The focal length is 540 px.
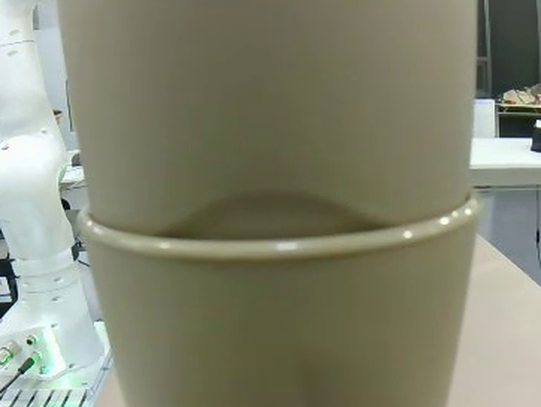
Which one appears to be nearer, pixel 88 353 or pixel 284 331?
pixel 284 331

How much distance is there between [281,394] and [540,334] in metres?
0.642

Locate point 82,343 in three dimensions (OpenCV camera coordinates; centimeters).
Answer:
(-31.2, 22.8, 83.2)

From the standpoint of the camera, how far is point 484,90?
238.82 inches

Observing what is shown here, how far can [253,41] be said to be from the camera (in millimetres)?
61

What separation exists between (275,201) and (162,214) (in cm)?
1.5

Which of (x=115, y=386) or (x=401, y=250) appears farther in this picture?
(x=115, y=386)

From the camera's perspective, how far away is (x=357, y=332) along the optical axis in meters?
0.071

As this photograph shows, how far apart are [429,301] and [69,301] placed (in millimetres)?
841

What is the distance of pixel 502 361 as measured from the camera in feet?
1.819

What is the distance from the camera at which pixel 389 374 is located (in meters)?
0.076

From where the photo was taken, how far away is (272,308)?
68 millimetres

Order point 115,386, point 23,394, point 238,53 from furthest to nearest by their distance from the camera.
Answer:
point 23,394 > point 115,386 > point 238,53

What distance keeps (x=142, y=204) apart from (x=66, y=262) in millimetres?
821

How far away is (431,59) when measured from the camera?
0.218 feet

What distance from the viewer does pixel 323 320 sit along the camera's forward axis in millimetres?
70

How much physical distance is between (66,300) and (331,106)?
849 mm

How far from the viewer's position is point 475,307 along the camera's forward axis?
2.268 ft

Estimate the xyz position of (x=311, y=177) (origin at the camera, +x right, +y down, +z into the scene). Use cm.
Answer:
(0.5, -0.3, 6.5)

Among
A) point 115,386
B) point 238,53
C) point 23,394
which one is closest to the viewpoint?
point 238,53

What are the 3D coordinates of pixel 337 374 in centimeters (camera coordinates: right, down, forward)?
(1.0, 2.4, 7.3)

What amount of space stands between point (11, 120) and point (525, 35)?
6421 millimetres
